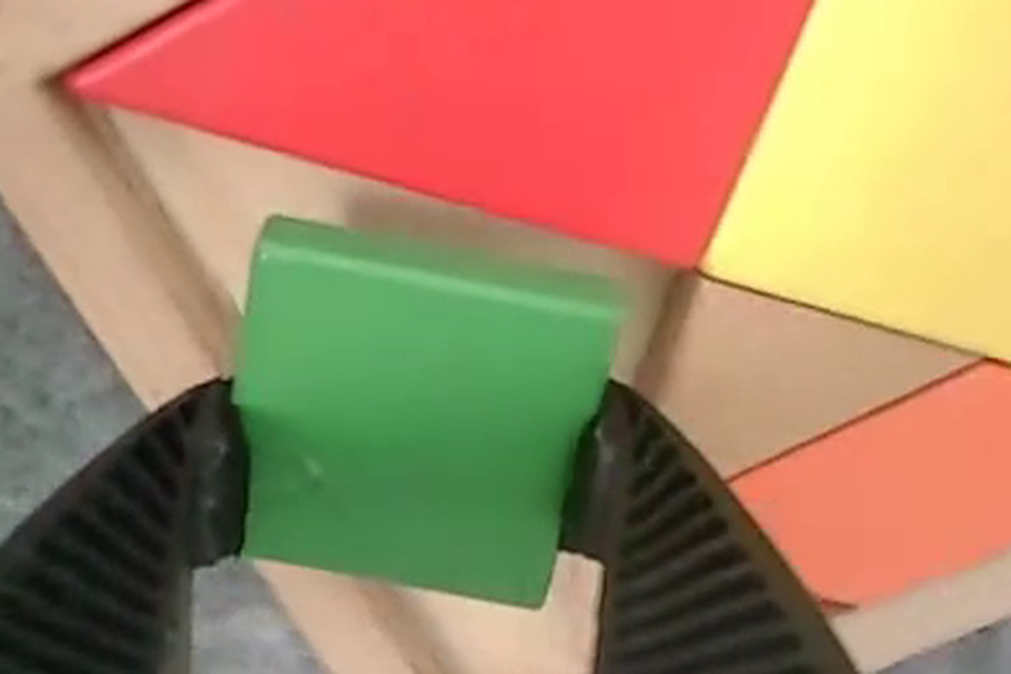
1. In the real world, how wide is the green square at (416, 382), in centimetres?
About 4cm across.
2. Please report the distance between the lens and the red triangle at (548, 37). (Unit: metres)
Looks like 0.12m.
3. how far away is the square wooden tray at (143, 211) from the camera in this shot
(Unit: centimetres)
13cm.
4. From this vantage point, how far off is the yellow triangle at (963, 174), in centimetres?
The yellow triangle at (963, 174) sits about 13cm away.
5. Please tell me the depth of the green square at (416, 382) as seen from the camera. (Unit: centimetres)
12cm from the camera.
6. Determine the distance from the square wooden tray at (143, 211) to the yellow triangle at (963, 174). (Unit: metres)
The distance is about 0.09m.
